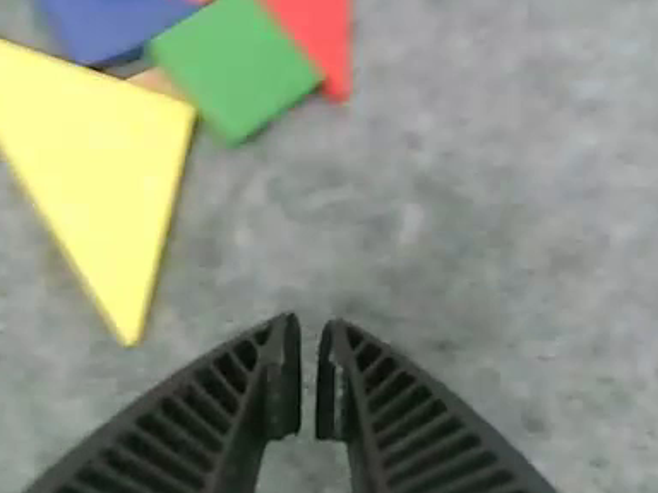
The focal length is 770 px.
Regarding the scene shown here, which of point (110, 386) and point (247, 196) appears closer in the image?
point (110, 386)

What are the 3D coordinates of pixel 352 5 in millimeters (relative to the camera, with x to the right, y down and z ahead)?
(7, -77, 243)

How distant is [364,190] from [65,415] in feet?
0.330

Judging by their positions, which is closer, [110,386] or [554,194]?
[110,386]

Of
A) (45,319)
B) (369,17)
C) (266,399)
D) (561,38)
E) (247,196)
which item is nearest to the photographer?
(266,399)

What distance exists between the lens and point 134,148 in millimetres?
204

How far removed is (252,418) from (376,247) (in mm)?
120

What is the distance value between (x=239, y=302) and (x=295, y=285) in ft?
0.055

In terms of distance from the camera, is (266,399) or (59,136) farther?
(59,136)

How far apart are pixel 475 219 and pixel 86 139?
0.116 meters

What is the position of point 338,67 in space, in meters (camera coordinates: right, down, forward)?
(0.003, -0.053, 0.226)

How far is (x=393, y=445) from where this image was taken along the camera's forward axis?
3.91 inches

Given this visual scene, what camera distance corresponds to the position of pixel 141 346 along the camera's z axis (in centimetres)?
20.0

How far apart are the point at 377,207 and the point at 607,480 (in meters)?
0.106

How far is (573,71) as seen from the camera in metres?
0.265

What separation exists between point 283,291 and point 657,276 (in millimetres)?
128

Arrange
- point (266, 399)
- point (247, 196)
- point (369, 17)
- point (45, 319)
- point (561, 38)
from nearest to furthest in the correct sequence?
point (266, 399) → point (45, 319) → point (247, 196) → point (369, 17) → point (561, 38)

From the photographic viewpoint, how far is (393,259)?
227 millimetres

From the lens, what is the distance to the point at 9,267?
0.637 feet

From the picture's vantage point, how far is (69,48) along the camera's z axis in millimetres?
206

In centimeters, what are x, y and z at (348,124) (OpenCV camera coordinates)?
(0.6, -3.7, 23.3)

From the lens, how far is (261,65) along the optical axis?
8.40 inches

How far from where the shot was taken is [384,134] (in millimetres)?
236
